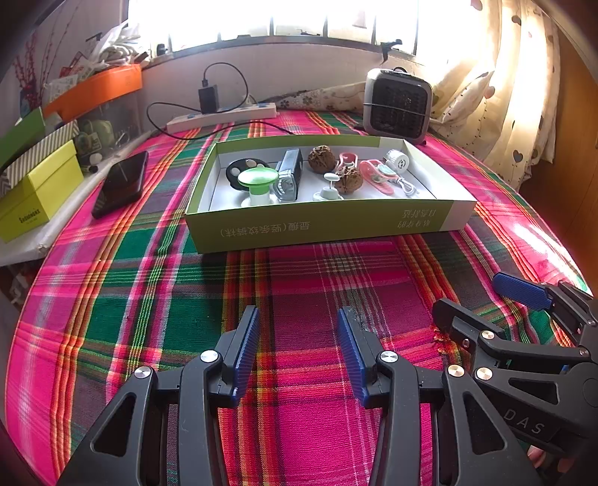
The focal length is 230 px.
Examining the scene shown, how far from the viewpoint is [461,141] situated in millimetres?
587

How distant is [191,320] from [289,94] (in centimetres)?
58.6

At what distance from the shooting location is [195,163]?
10.75 inches

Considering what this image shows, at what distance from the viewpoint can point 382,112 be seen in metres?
0.315

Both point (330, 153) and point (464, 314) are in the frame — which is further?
point (330, 153)

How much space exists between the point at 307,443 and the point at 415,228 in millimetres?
169

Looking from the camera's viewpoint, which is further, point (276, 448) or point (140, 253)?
point (140, 253)

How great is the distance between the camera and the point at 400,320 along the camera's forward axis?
0.410 ft

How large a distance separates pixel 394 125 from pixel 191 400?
42.5cm

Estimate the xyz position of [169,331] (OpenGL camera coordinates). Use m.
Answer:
(-0.077, -0.046, -0.117)

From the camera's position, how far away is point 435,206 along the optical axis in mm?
156

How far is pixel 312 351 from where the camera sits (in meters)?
0.114

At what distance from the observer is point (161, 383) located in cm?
6.2

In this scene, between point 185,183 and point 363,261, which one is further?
point 185,183

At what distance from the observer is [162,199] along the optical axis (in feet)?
0.702

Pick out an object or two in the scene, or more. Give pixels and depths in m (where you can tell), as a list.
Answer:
- black phone (121, 183): 0.231 m
- charger (209, 100): 0.400 m
- cable (407, 186)
- grey heater (398, 102): 0.295 m
- small white stand (330, 190): 0.177 m

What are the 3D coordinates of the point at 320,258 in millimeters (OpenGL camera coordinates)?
(15, -3, -159)

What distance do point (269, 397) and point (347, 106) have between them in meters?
0.604
